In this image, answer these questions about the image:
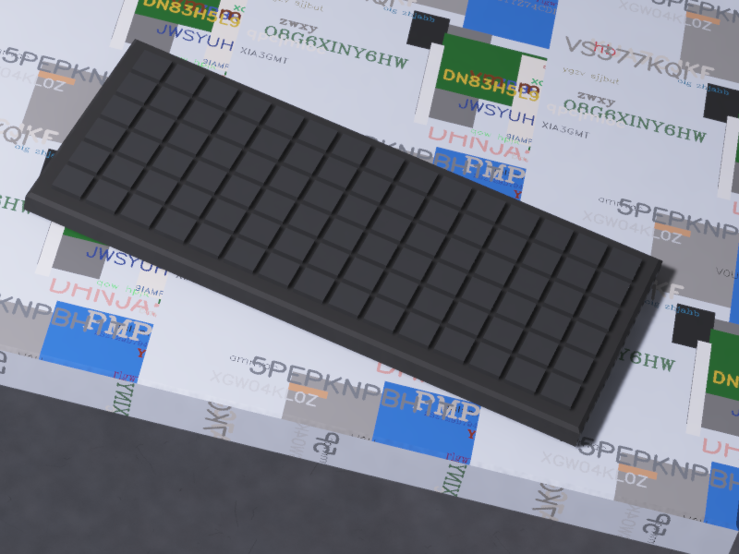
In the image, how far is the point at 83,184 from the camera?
1.594 meters

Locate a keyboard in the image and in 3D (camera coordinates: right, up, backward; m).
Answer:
(348,239), at (-0.010, 0.019, -1.600)

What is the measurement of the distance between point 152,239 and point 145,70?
0.375 ft

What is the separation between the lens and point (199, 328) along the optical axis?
1.568 m

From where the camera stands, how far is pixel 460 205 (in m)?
1.629

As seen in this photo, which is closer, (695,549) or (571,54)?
(695,549)

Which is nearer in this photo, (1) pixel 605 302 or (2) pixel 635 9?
(1) pixel 605 302

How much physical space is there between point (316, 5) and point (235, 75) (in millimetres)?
75

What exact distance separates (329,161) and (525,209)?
10.4cm

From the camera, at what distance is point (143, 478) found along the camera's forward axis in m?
2.630

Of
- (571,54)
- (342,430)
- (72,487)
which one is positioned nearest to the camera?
(342,430)

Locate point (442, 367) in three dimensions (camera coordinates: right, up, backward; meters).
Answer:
(0.036, -0.045, -1.559)

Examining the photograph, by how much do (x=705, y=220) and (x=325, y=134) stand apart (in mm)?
207

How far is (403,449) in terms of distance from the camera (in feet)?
5.061

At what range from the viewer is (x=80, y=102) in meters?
1.653

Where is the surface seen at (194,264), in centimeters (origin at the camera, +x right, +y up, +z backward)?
(-8.7, 0.6, -157.6)

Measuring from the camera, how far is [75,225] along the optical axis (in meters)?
1.589

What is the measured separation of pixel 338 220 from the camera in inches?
63.29
